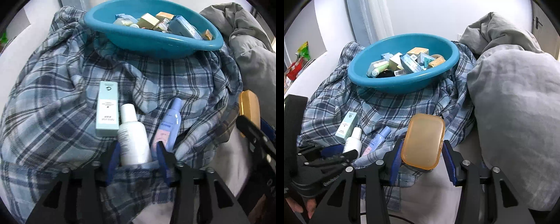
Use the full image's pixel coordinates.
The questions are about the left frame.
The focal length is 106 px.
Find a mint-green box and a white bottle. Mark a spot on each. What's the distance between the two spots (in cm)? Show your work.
Mint-green box: pixel (108, 107), depth ≈ 13.2 cm
White bottle: pixel (131, 124), depth ≈ 12.7 cm
Gap across the image ≈ 3.7 cm
Depth gap = 13.2 − 12.7 = 0.5 cm
Straight-line distance = √(gap across the image² + depth gap²) = √(3.7² + 0.5²) = 3.7 cm
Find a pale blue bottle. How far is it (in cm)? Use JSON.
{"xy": [170, 124], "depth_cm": 14.4}
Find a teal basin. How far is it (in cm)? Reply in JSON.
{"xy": [155, 44], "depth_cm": 14.4}
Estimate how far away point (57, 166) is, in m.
0.066
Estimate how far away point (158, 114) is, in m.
0.162
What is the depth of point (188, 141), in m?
0.113
